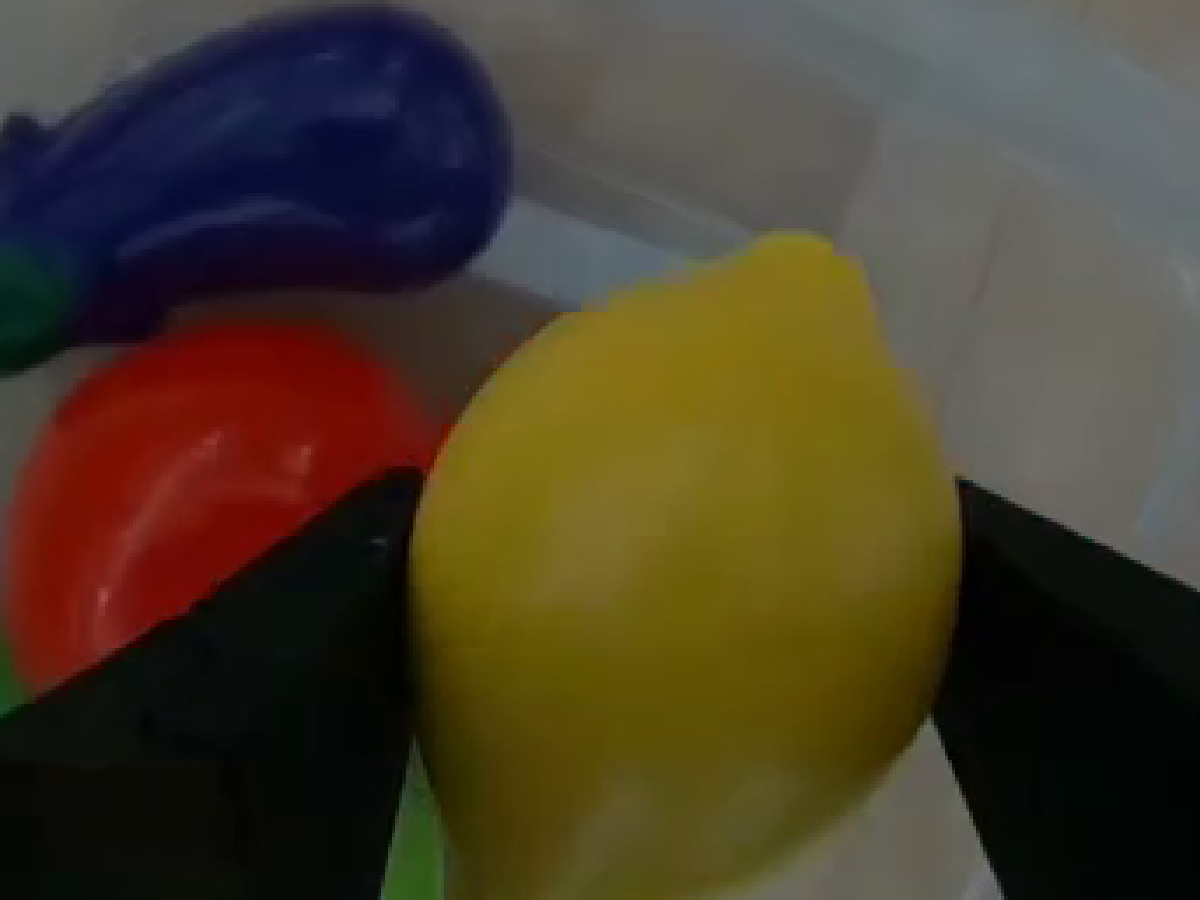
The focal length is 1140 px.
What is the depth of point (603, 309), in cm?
9.1
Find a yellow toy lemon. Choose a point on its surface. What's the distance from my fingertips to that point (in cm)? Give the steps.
Where the fingertips would meet: pixel (666, 535), depth ≈ 11.0 cm
Yellow toy lemon: pixel (687, 523), depth ≈ 7.8 cm
Forward = object depth - fingertip depth = 7.8 - 11.0 = -3.2 cm
Right of the fingertips ≈ -0.1 cm
Down from the fingertips ≈ -0.6 cm
Distance = √(forward² + right² + down²) = √((-3.2)² + (-0.1)² + (-0.6)²) = 3.3 cm
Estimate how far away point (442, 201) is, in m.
0.13
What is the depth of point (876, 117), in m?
0.17
